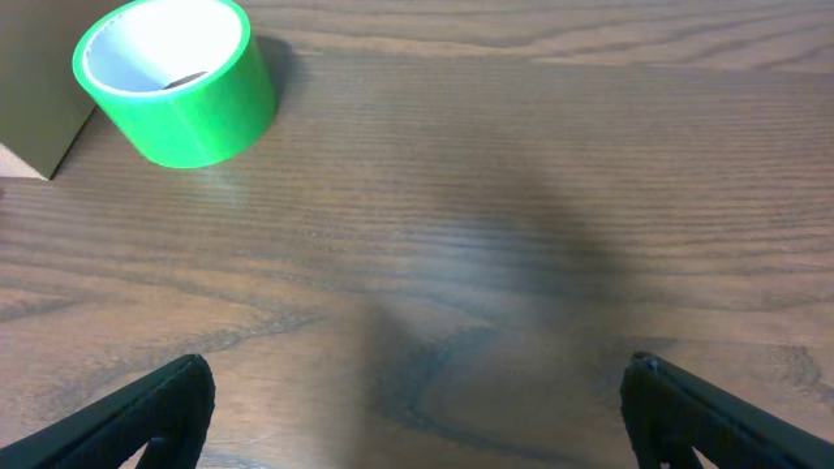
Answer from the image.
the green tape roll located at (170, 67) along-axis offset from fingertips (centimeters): 21
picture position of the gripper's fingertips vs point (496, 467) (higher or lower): higher
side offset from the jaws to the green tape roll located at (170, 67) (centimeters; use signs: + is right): -15
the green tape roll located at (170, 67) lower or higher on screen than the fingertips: higher
